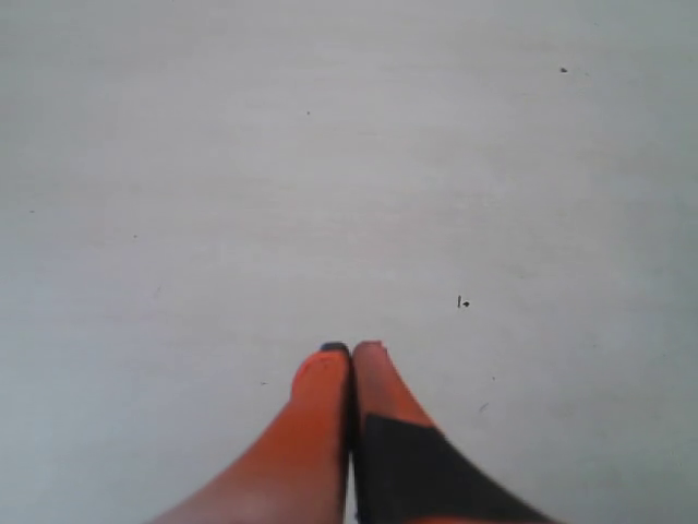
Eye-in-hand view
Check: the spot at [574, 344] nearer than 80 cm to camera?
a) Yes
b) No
a
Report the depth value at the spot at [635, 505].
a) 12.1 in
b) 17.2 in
a
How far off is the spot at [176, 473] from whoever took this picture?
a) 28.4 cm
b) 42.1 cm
a
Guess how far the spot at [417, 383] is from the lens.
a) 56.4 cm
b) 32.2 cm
b
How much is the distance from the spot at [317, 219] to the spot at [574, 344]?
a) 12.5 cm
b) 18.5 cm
b
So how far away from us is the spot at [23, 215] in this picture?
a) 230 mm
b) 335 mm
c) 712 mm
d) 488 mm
b
